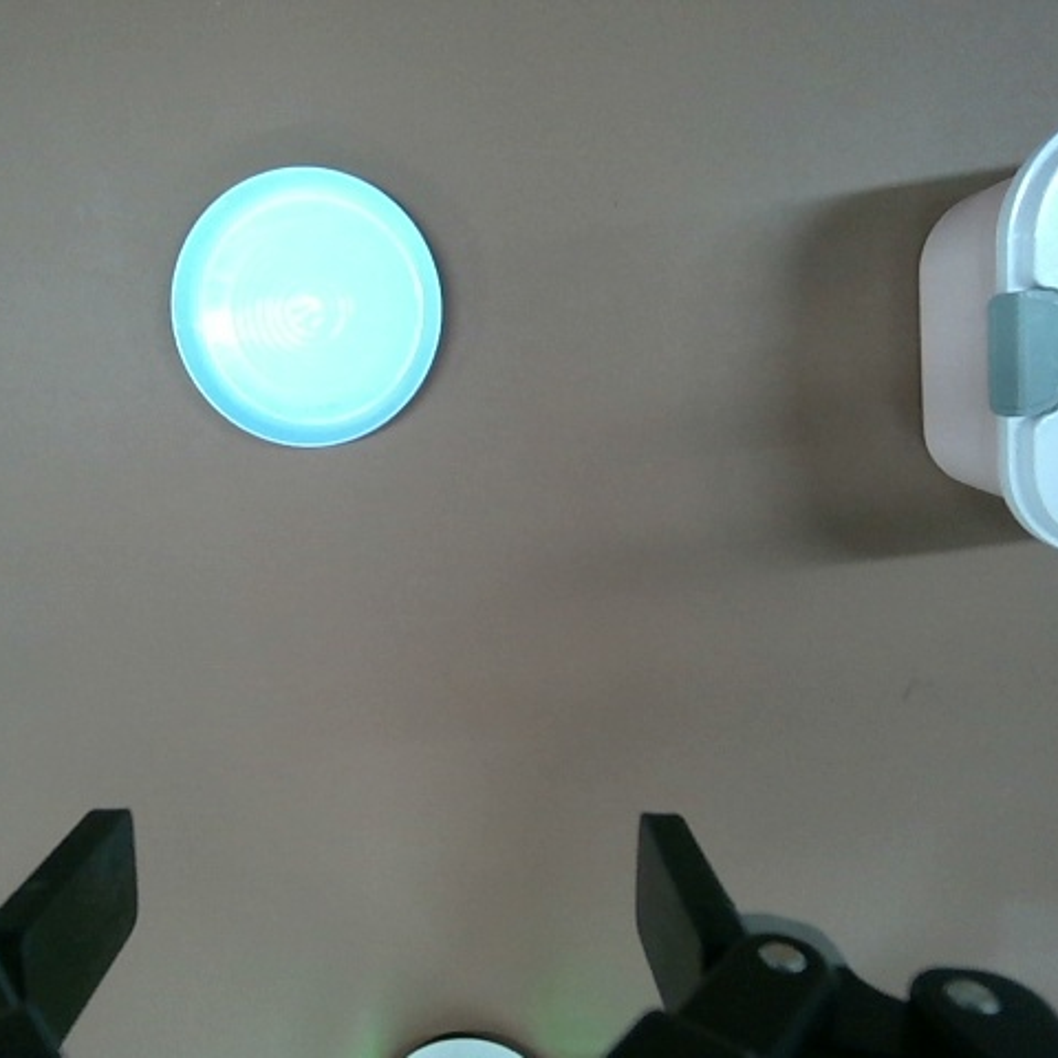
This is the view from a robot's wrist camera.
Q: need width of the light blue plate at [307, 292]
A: About 7.2 inches, judging by the image.
